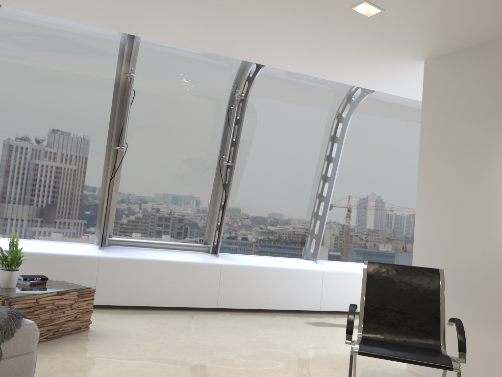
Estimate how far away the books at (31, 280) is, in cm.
415.7
